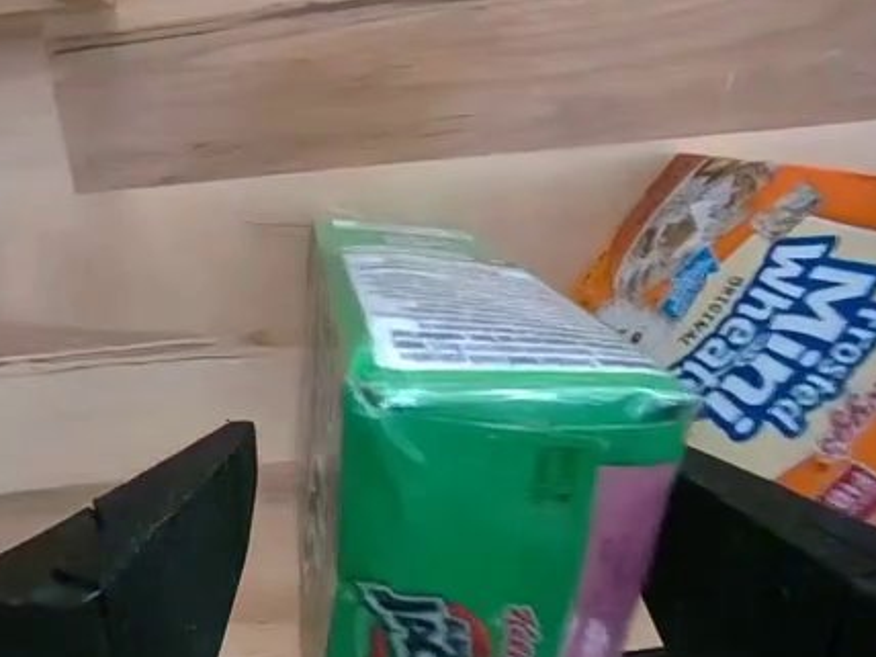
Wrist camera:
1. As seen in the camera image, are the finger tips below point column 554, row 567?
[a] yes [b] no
b
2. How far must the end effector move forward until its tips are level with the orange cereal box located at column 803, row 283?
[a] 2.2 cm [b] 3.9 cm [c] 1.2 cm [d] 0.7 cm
a
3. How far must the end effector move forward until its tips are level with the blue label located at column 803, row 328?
1.5 cm.
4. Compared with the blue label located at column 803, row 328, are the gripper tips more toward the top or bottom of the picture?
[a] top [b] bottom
b
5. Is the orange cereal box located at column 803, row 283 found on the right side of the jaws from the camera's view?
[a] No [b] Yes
b
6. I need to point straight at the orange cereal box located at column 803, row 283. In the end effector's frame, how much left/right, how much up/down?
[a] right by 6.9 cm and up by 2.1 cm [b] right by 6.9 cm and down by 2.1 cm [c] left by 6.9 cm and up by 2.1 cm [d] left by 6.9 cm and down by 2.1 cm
a
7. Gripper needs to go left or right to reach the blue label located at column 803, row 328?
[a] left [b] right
b
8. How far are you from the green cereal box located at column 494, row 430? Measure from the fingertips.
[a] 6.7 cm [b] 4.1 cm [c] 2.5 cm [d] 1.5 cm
b
